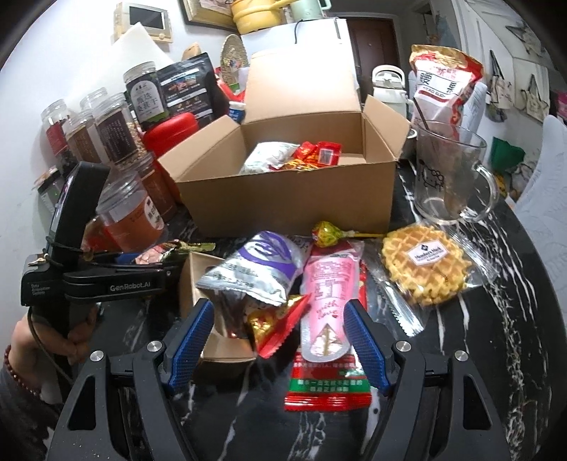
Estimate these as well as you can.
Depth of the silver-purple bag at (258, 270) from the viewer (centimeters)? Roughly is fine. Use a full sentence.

Along the camera's viewing axis, the silver-purple bag at (258, 270) is 15cm out.

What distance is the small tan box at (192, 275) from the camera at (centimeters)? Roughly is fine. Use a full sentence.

The small tan box at (192, 275) lies at roughly 16cm from the camera.

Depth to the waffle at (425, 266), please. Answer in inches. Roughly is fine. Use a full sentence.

The estimated depth of the waffle at (425, 266) from the camera is 6in.

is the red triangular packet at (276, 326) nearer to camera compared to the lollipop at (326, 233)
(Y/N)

Y.

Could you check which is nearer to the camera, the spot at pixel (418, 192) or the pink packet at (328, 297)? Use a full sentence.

When the spot at pixel (418, 192) and the pink packet at (328, 297) are compared by distance to the camera, the closer is the pink packet at (328, 297).

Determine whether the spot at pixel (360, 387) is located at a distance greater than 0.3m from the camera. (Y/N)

N.

